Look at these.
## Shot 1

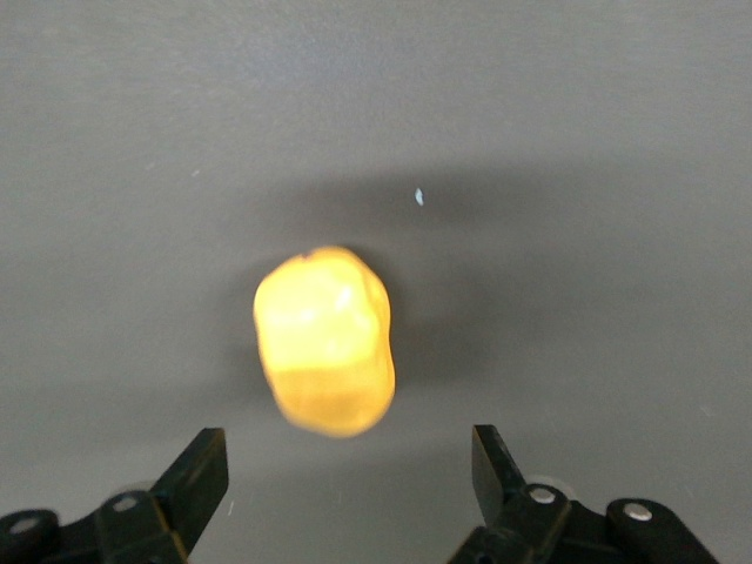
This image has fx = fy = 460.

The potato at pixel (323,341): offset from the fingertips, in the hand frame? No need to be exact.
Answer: 0.01 metres left, 0.04 metres up and 0.03 metres forward
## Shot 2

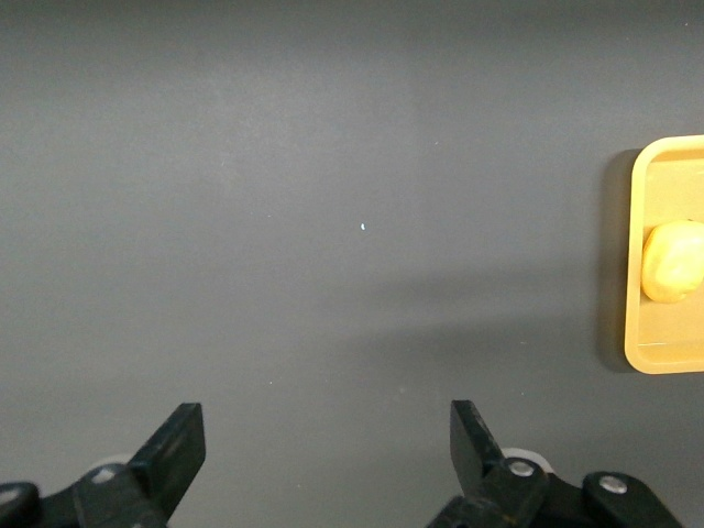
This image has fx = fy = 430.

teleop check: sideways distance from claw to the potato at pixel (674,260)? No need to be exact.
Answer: 0.34 metres right
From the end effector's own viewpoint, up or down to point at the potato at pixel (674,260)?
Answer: Up
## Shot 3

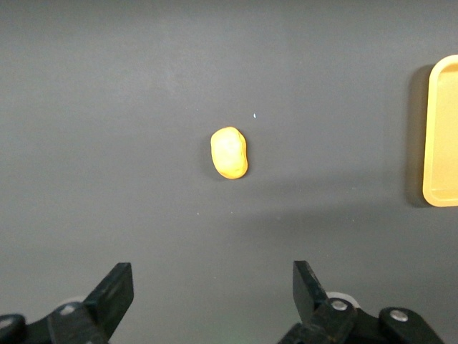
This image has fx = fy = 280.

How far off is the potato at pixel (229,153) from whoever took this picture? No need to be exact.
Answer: 0.48 metres
